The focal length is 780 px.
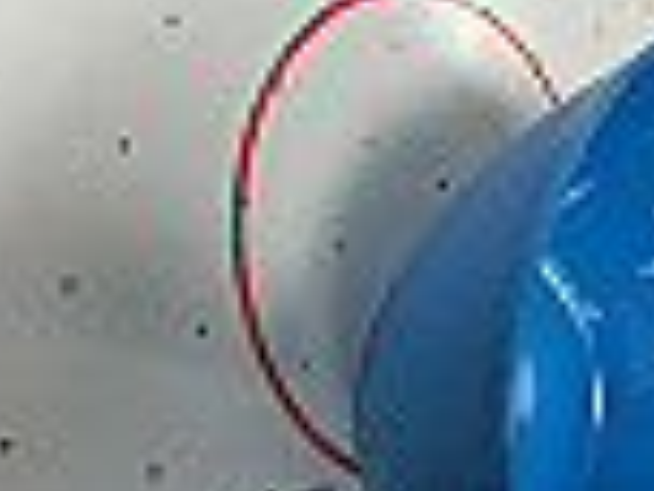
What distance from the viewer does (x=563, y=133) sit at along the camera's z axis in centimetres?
11.5

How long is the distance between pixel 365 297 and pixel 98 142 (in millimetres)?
65

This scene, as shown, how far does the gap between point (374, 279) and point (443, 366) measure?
0.194 feet

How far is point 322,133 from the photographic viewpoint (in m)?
0.17

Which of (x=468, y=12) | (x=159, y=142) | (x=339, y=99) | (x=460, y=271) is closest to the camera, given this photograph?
(x=460, y=271)

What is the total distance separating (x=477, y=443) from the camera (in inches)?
4.11

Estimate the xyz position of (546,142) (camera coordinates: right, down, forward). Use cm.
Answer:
(3.5, -1.6, 11.9)

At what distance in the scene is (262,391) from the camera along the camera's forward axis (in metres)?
0.16

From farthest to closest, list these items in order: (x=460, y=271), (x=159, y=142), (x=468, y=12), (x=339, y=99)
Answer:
(x=468, y=12)
(x=339, y=99)
(x=159, y=142)
(x=460, y=271)

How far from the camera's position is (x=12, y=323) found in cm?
12.9

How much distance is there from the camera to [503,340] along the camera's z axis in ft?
0.34

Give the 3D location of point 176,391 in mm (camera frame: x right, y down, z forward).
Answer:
(-26, 25, 145)

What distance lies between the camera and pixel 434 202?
18.7 cm

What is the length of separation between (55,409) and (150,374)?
0.02m

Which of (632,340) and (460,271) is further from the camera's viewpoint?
(632,340)

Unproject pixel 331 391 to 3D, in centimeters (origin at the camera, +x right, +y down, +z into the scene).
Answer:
(0.1, 3.0, 16.6)

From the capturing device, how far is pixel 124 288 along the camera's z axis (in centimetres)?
14.0

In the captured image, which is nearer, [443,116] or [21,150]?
[21,150]

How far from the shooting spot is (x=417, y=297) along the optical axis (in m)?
0.14

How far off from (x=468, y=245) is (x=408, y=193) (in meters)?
0.06

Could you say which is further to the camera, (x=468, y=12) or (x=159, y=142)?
(x=468, y=12)

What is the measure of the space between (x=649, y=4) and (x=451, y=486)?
21.3 centimetres

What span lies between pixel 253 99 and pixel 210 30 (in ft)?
0.05
